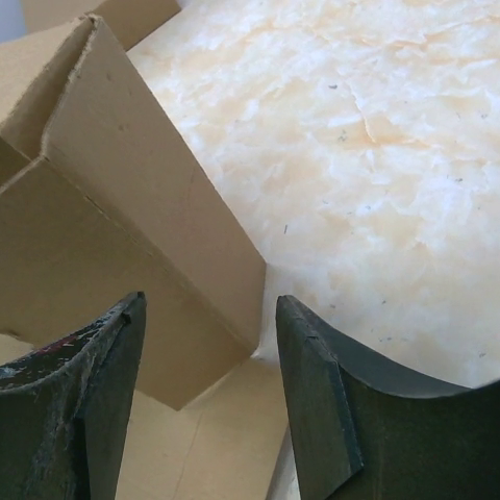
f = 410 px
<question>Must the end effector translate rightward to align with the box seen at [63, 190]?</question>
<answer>No.</answer>
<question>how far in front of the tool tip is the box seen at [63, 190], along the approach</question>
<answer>~1.5 cm.</answer>
